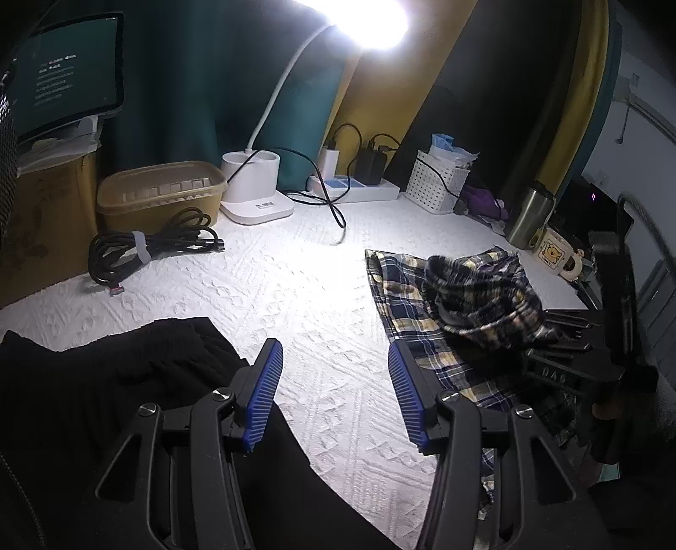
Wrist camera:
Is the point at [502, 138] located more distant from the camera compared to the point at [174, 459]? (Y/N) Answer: Y
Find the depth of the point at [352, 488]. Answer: ~121 mm
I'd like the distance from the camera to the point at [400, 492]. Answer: ~124 mm
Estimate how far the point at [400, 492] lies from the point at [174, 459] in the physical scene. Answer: ~141 mm
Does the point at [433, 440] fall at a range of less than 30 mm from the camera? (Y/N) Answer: N
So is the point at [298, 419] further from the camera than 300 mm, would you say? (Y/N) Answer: N
